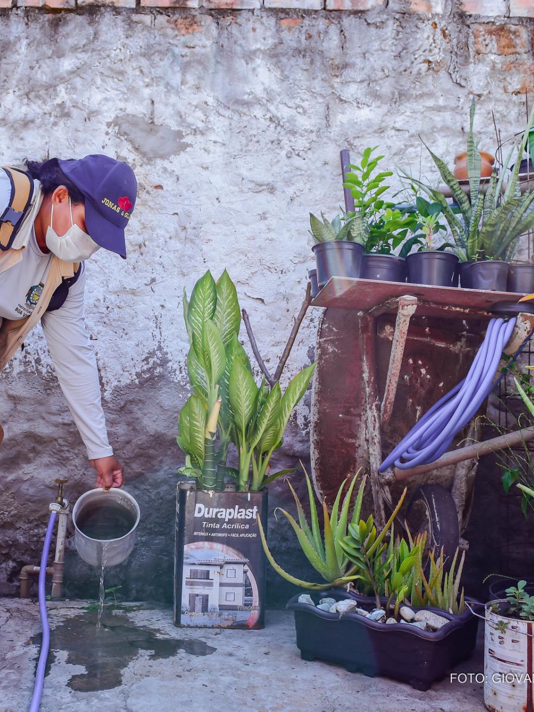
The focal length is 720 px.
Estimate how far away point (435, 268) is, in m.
1.994
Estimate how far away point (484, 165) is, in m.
2.582
